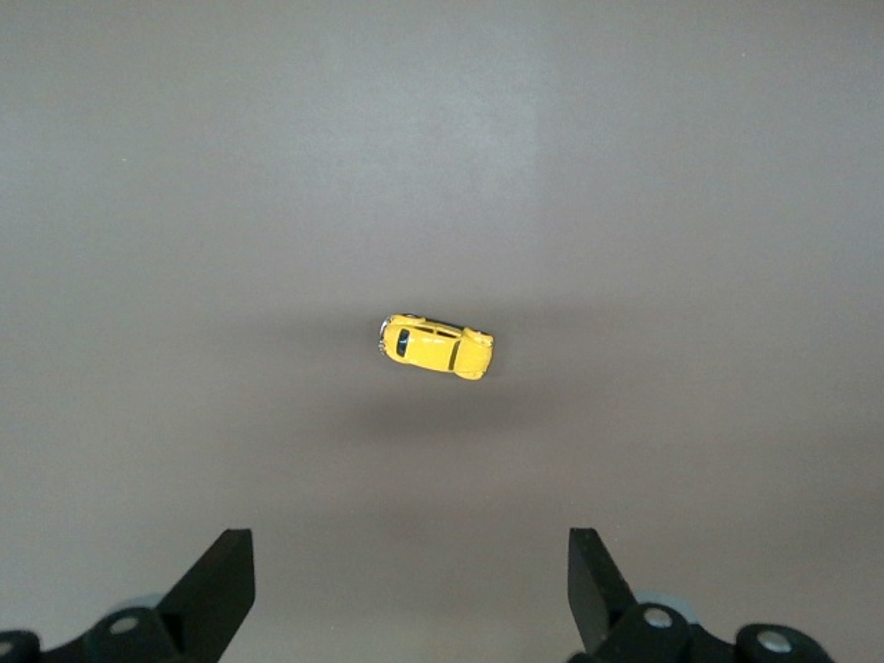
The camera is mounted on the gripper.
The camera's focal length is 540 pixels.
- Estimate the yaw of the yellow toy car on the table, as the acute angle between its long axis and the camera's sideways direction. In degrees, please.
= 16
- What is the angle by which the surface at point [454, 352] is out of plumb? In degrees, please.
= 74
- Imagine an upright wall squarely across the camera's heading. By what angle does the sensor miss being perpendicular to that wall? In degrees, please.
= 12
